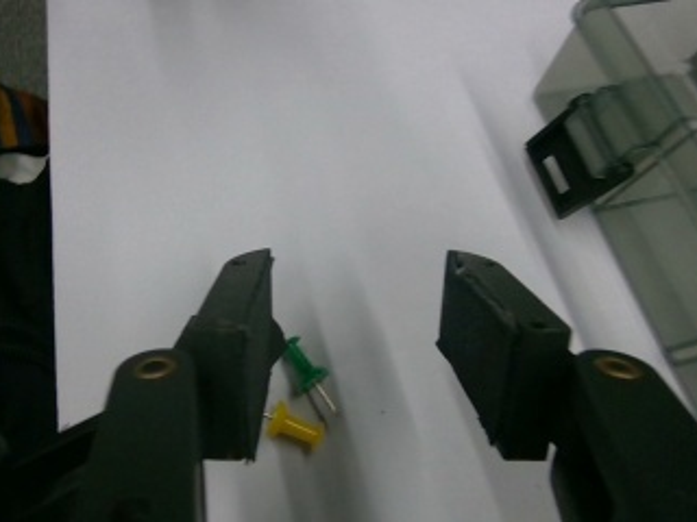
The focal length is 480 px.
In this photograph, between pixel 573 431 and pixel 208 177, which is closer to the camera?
pixel 573 431

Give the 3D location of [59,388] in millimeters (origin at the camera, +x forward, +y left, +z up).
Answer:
(118, 75, -33)

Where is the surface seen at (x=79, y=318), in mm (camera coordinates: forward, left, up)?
(125, 74, -16)

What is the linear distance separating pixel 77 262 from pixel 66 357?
0.027 m

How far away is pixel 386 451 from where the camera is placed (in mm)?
121

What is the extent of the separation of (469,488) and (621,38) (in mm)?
122

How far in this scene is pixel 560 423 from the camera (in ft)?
0.239

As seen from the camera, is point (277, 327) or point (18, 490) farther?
point (277, 327)

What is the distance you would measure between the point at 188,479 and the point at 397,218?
0.358ft

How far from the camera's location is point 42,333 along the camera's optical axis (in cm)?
17.6

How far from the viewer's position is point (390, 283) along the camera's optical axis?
0.138 meters

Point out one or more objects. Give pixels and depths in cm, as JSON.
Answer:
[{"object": "green pushpin", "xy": [303, 370], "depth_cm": 12.3}, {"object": "yellow pushpin", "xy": [295, 427], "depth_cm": 11.7}]

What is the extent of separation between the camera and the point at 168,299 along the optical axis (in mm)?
129

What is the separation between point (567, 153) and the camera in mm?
142

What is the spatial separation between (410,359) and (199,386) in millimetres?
72

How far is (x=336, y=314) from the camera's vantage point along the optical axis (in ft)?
0.436

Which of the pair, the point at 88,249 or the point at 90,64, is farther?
the point at 90,64

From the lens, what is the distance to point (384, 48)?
0.172 metres
